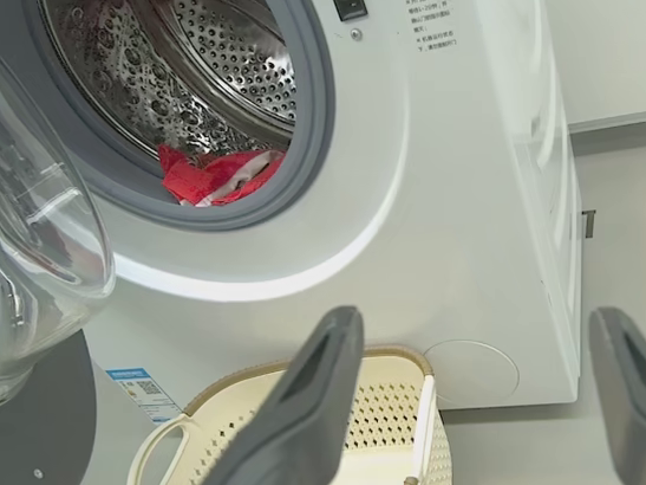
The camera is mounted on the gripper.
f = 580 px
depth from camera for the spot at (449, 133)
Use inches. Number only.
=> 15.3
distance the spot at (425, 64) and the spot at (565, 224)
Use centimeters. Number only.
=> 29.8
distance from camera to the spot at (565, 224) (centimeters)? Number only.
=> 58.0
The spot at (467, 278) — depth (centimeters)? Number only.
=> 45.8
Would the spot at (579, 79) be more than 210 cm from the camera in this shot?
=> no
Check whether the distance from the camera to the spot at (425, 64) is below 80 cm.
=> yes
